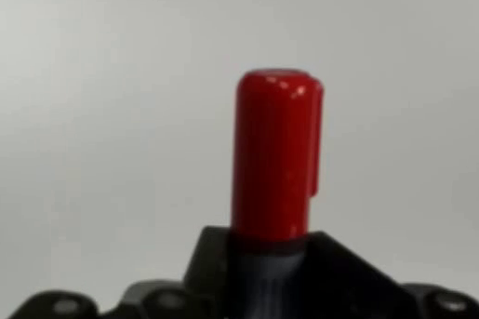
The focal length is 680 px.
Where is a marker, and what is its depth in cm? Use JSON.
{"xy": [278, 93], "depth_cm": 14.8}
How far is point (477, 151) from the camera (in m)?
0.343
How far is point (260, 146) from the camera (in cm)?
15.2
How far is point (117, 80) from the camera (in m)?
0.349
